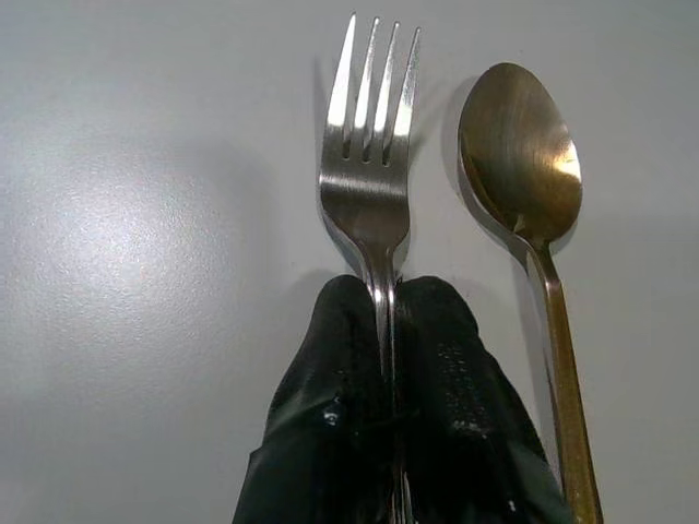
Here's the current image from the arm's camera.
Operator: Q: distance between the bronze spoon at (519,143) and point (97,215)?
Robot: ~4.4 in
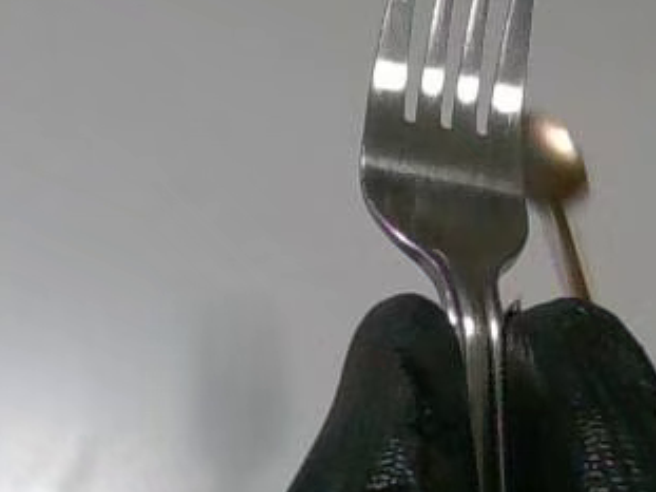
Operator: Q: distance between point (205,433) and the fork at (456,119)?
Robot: ~6.1 in
